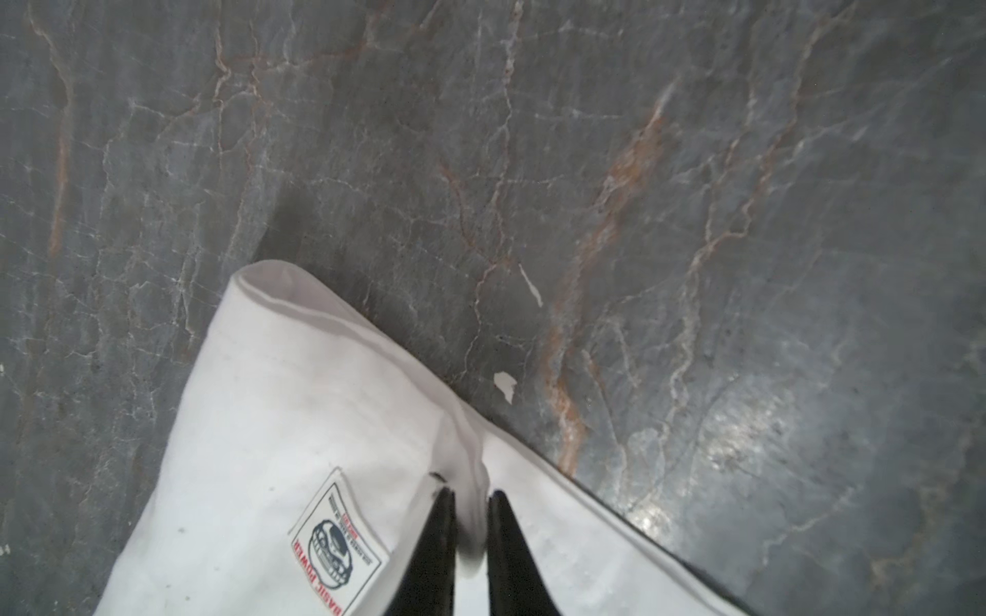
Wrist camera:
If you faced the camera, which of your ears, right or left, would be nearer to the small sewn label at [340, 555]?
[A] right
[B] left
A
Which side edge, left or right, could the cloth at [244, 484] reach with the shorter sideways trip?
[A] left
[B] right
A
